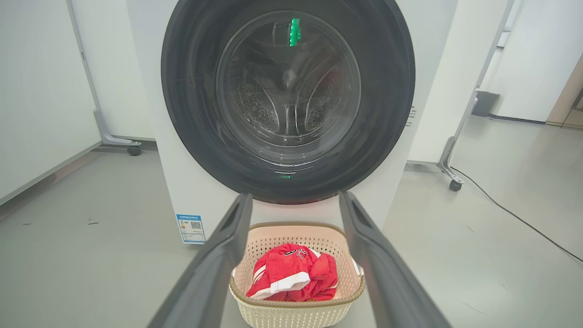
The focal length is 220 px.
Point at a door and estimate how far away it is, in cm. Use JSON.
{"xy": [391, 90], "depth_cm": 43.2}
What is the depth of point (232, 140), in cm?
50.1
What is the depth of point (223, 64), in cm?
44.8
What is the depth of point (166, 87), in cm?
42.7
